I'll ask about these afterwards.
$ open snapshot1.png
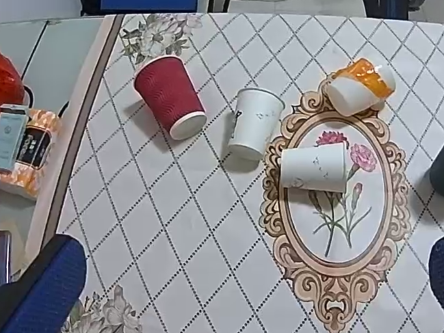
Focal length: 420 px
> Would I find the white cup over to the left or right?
right
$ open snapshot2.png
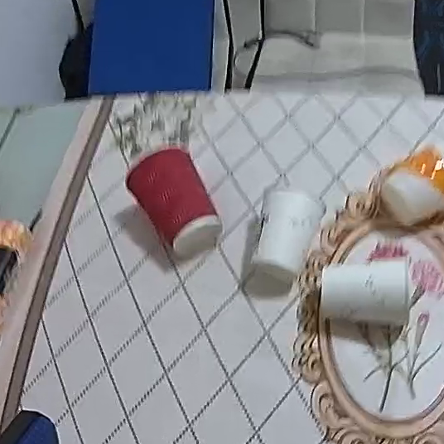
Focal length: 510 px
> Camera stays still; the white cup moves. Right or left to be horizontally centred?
left
